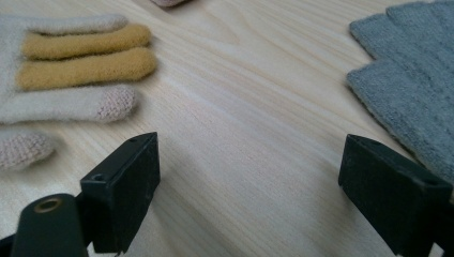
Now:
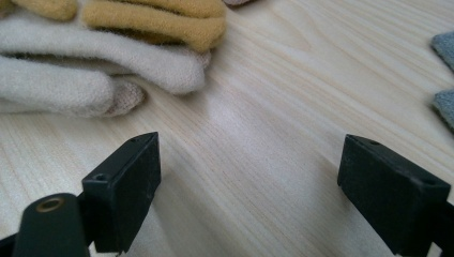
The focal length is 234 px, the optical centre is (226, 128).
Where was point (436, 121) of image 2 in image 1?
[351, 98]
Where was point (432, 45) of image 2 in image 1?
[350, 31]
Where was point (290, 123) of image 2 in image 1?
[215, 111]
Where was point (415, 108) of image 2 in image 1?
[334, 88]
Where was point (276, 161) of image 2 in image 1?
[200, 147]
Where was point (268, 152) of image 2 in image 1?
[192, 140]
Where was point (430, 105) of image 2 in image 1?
[346, 84]
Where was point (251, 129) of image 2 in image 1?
[177, 119]
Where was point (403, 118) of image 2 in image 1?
[321, 98]
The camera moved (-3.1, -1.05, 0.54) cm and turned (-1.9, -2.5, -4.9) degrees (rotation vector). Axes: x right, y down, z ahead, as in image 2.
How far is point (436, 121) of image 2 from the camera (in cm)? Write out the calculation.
Match in image 1: (351, 98)
Lens distortion: small
Corrected for the turn = (351, 98) rotated by (1.9, 2.5, 4.9) degrees = (368, 101)
Parallax in x = 368 − 436 = -68 px
Pixels from centre = 368 − 226 = 142 px
Depth = (focal length × move right − pixels from centre × move ahead) ÷ parallax = (234 × (-3.1) − 142 × 0.54) ÷ (-68) = (-725.4 − 76.68) ÷ (-68) = -802.08 ÷ (-68) = 11.8 cm
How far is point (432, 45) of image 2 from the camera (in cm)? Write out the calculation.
Match in image 1: (350, 31)
Lens distortion: small
Corrected for the turn = (350, 31) rotated by (1.9, 2.5, 4.9) degrees = (374, 31)
Parallax in x = 374 − 432 = -58 px
Pixels from centre = 374 − 226 = 148 px
Depth = (focal length × move right − pixels from centre × move ahead) ÷ parallax = (234 × (-3.1) − 148 × 0.54) ÷ (-58) = (-725.4 − 79.92) ÷ (-58) = -805.32 ÷ (-58) = 13.9 cm
